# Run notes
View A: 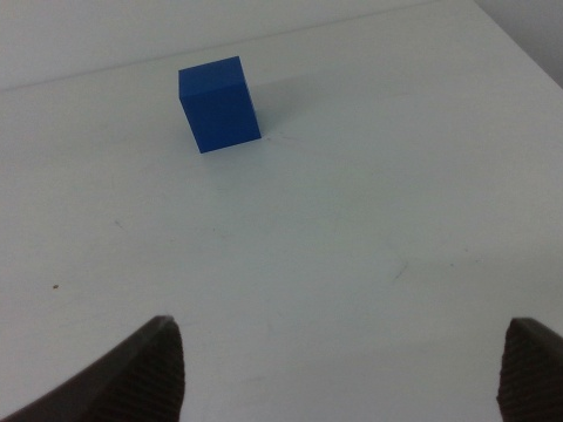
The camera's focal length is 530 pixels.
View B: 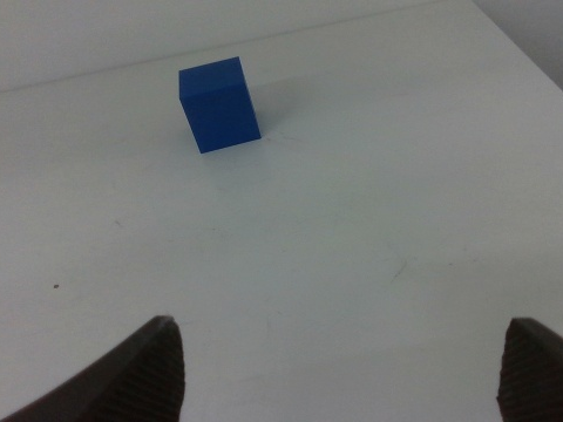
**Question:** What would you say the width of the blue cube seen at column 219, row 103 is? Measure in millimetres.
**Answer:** 51

